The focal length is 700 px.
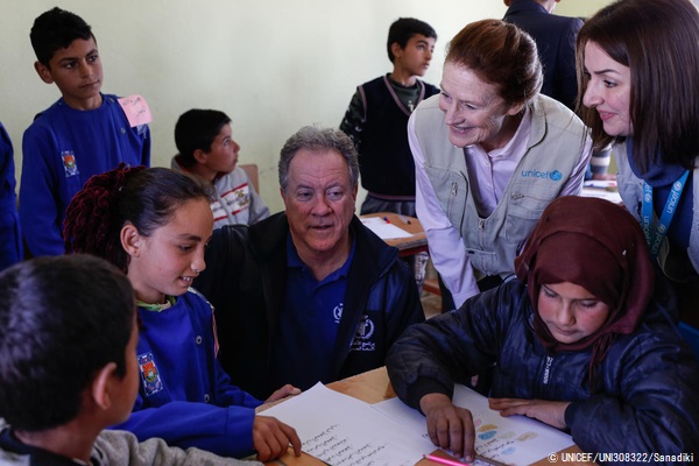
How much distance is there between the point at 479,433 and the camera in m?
1.40

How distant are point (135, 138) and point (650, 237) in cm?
218

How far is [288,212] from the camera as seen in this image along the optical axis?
1.98 m

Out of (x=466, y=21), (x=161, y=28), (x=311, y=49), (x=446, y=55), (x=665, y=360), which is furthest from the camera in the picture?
(x=466, y=21)

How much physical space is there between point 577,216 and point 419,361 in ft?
1.51

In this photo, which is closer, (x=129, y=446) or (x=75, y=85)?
(x=129, y=446)

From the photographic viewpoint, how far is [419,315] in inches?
79.0

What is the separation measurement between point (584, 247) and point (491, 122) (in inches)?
25.4

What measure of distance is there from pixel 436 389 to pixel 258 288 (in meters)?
0.69

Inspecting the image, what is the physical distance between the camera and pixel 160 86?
392 cm

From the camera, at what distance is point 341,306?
6.44 feet

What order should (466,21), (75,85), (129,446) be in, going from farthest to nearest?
(466,21), (75,85), (129,446)

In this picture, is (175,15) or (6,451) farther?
(175,15)

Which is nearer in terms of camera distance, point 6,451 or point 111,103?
point 6,451

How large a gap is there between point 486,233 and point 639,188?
486mm

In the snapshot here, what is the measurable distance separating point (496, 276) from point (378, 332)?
0.55m

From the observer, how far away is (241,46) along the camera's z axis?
4.26m

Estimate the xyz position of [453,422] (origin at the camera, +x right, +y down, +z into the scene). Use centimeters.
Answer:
(20, 36, 134)

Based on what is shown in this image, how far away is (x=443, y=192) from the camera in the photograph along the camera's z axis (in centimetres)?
218

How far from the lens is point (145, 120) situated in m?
3.05

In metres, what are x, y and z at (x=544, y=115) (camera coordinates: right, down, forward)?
(0.57, -0.34, 2.05)

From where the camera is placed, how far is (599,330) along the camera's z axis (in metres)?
1.46

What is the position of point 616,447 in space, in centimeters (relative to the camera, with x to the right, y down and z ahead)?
(49, 39, 129)
